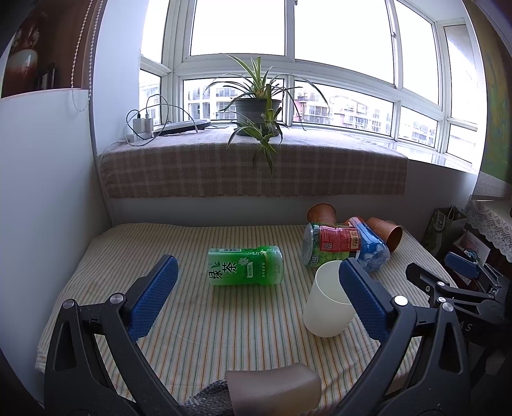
Prompt: If I'm facing the camera, should I look to my left or right of the plain white plastic cup to find the green tea bottle at 230,266?
Response: right

Prompt: As the camera sees it, on which side, left or right, is the plain white plastic cup free to be touched without a sideways swipe also catching the green tea bottle at 230,266?
Response: right

Prompt: Would a depth camera at this viewpoint give the plain white plastic cup a greater depth reading than the green tea bottle at 230,266?
Response: no

